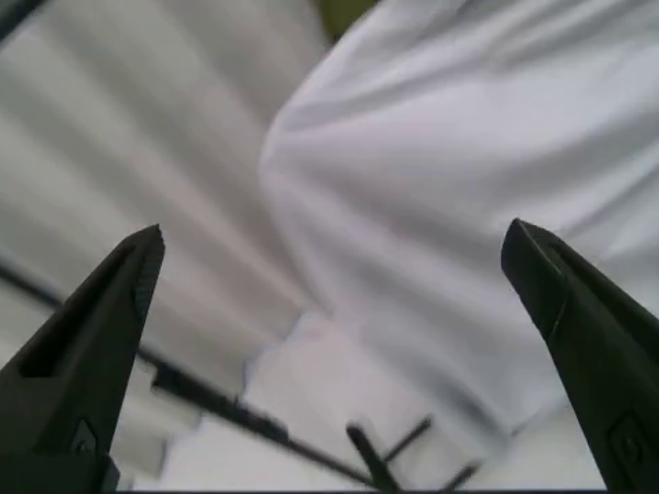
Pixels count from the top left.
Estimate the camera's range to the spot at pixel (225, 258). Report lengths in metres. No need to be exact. 1.3
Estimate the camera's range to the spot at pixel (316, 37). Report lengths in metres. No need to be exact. 1.1
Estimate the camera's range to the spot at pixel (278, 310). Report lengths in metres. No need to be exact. 1.4
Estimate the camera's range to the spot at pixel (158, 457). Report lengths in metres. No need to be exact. 1.5
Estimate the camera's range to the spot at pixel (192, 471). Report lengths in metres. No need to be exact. 1.4
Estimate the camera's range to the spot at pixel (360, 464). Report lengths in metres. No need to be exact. 1.2
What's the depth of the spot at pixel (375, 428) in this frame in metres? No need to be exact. 1.2
